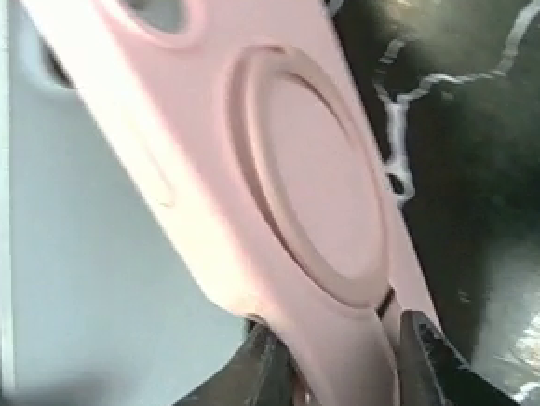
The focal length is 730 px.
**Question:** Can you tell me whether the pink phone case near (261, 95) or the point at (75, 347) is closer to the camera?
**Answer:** The pink phone case near (261, 95).

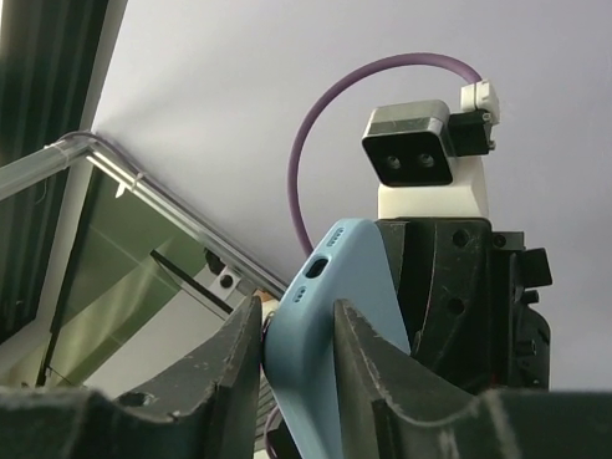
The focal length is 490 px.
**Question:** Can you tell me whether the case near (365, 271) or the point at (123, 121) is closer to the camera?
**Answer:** The case near (365, 271).

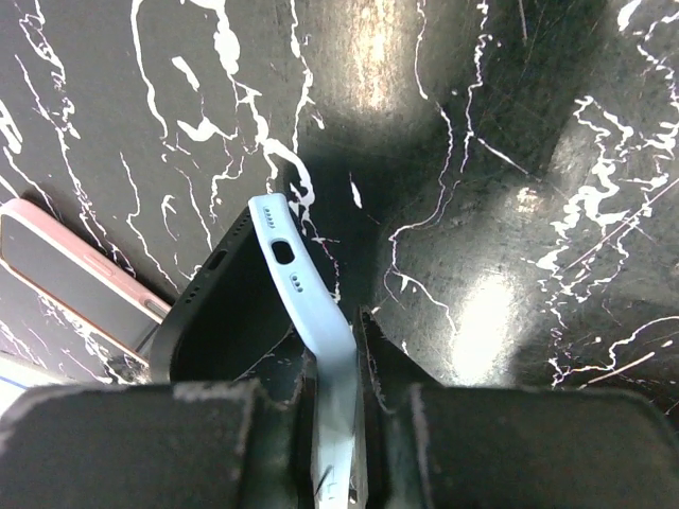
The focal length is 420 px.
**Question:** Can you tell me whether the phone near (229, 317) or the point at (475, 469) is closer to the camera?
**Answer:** The point at (475, 469).

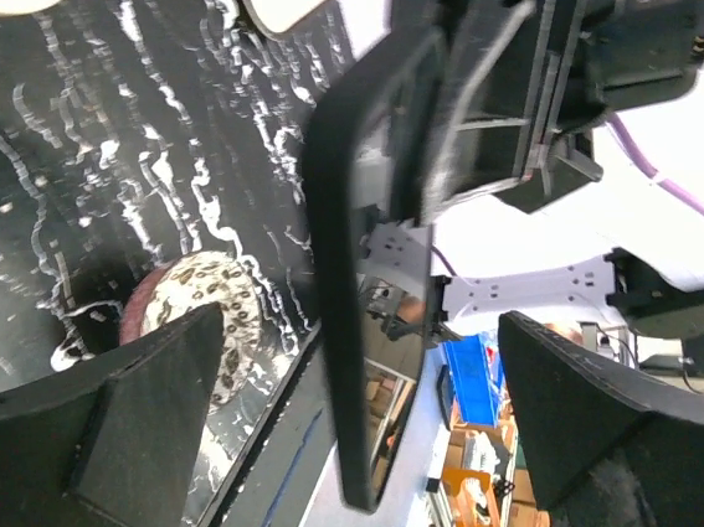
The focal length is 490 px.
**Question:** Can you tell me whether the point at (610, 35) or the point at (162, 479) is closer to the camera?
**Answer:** The point at (162, 479).

